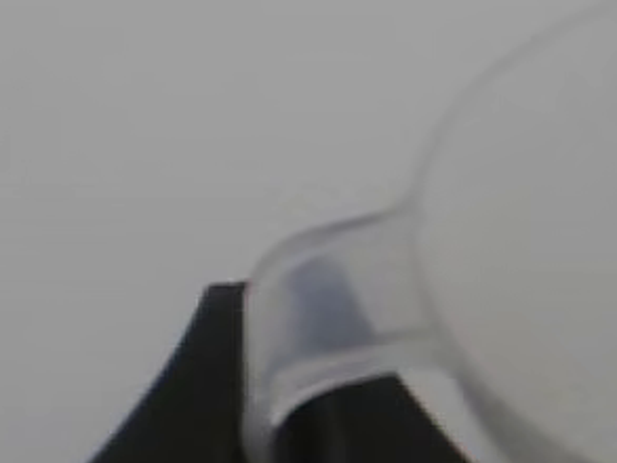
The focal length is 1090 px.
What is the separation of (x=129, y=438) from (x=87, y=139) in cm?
33.0

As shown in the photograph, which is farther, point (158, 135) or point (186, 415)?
point (158, 135)

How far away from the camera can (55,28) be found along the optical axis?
0.406 metres

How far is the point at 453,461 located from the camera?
86 mm

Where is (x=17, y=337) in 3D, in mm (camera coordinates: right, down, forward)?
(-109, 39, 411)

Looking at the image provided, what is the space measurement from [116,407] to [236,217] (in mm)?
83

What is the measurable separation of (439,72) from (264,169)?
0.076m

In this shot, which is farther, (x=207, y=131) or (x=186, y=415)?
(x=207, y=131)

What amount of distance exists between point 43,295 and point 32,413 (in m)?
0.044

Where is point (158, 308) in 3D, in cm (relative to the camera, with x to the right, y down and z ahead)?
(-5.6, 2.9, 41.2)

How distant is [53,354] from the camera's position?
0.412 m

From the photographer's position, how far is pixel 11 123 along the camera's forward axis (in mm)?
407

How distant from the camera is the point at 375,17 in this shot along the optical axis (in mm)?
410

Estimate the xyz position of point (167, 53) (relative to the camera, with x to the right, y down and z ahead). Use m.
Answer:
(-0.054, -0.068, 0.408)

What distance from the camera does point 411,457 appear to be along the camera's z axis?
0.088 meters

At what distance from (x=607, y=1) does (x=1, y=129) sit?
0.233m

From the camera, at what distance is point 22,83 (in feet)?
1.333

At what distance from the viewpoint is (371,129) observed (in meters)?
0.410

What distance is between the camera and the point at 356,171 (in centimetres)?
41.0

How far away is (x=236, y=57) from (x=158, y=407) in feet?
1.070
